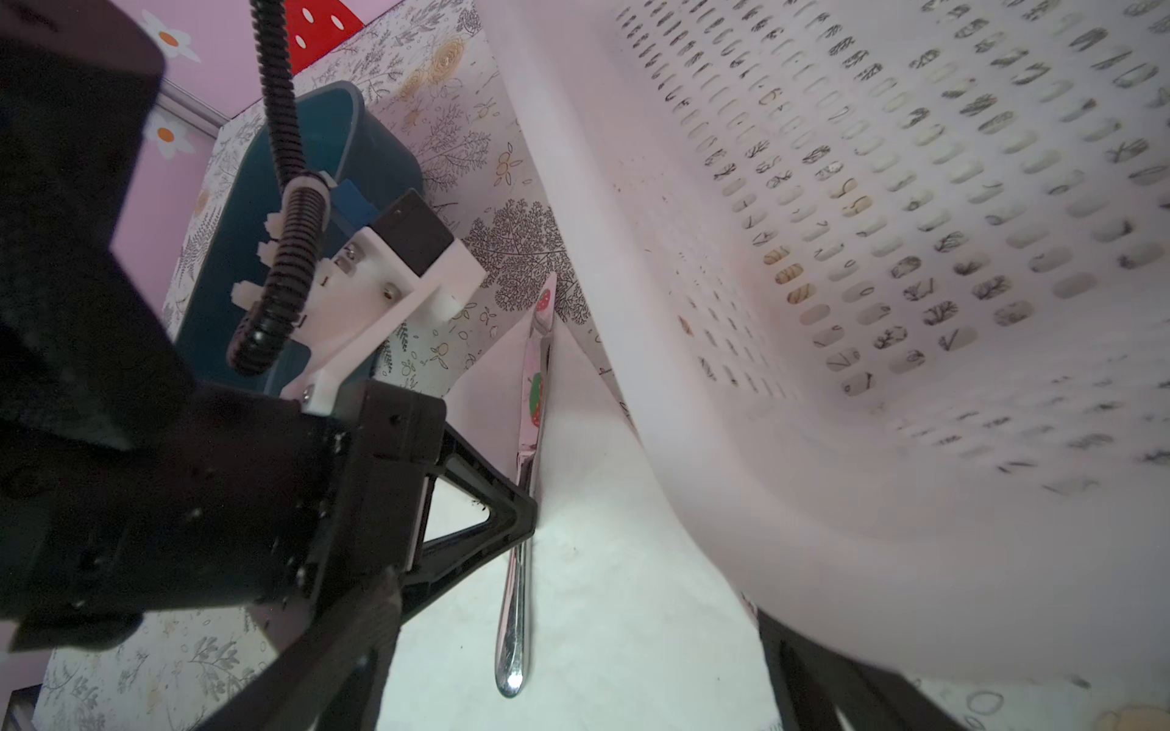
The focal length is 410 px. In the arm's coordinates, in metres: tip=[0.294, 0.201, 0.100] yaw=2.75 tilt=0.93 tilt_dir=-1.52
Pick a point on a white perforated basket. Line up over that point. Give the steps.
White perforated basket: pixel (859, 196)
Going straight down, the gripper lands at: (679, 556)
Offset right in the image ≈ 0.085 m
Offset up in the image ≈ 0.127 m
Image right, in the arm's axes = (cos(yaw), sin(yaw)) = (cos(2.75), sin(2.75)) = (-0.924, 0.382)
Image up, in the arm's axes = (-sin(yaw), cos(yaw)) = (-0.382, -0.924)
Move = offset right × image right + offset up × image up = 0.085 × (-0.924, 0.382) + 0.127 × (-0.382, -0.924) = (-0.127, -0.085) m
Goal = tip + move = (0.294, 0.201) + (-0.127, -0.085) = (0.167, 0.116) m
Length of the move = √((-0.127)² + (-0.085)²) = 0.153 m
Already lined up (within 0.02 m)? 0.153 ≥ 0.02, so no
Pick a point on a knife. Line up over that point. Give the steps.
Knife: pixel (514, 650)
Going straight down, the gripper lands at: (679, 556)
Offset right in the image ≈ -0.079 m
Offset up in the image ≈ -0.039 m
Image right, in the arm's axes = (cos(yaw), sin(yaw)) = (cos(2.75), sin(2.75)) = (-0.924, 0.382)
Image up, in the arm's axes = (-sin(yaw), cos(yaw)) = (-0.382, -0.924)
Move = offset right × image right + offset up × image up = -0.079 × (-0.924, 0.382) + (-0.039) × (-0.382, -0.924) = (0.088, 0.006) m
Goal = tip + move = (0.294, 0.201) + (0.088, 0.006) = (0.382, 0.207) m
Length of the move = √(0.088² + 0.006²) = 0.088 m
Already lined up (within 0.02 m)? 0.088 ≥ 0.02, so no
